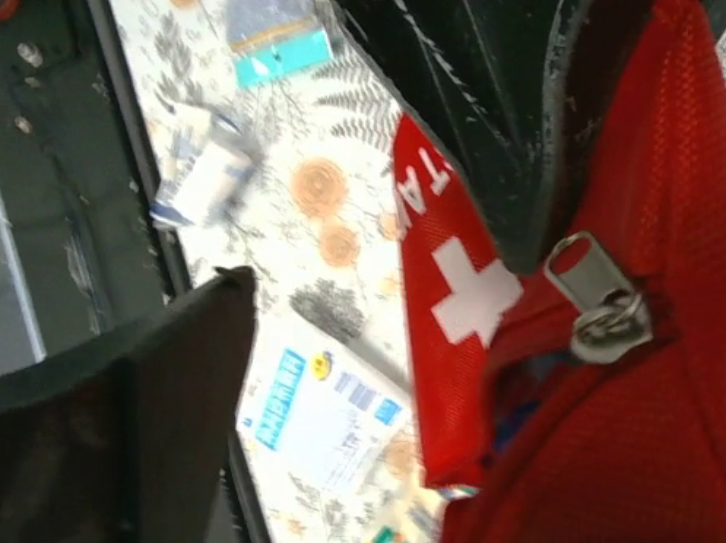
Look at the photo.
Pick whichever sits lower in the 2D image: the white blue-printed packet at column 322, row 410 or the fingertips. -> The white blue-printed packet at column 322, row 410
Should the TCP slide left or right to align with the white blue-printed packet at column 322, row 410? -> Left
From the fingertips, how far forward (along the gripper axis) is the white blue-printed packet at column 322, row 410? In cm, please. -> Approx. 7.4 cm
